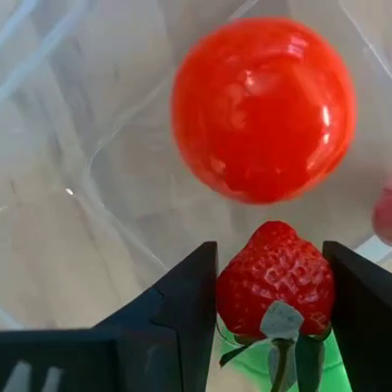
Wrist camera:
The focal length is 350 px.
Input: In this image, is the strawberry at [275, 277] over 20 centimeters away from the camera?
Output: No
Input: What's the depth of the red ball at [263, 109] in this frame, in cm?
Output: 8.6
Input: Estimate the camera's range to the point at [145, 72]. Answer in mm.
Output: 126
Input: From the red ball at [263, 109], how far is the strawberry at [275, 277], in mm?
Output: 41
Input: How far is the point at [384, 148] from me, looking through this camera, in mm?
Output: 130
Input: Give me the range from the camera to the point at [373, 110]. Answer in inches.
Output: 4.9
